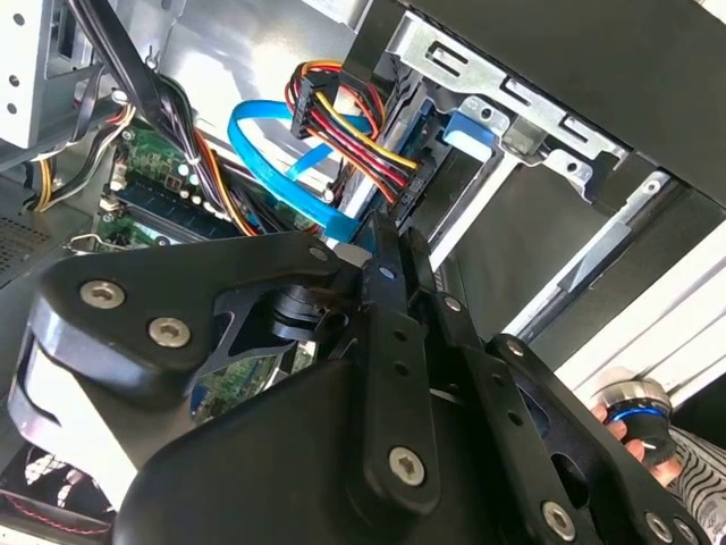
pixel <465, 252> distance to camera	32cm
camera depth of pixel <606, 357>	40cm
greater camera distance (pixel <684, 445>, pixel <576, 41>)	pixel <684, 445>
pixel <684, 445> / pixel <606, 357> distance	36cm
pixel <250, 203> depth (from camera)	27cm
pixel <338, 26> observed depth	28cm
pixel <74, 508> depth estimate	31cm
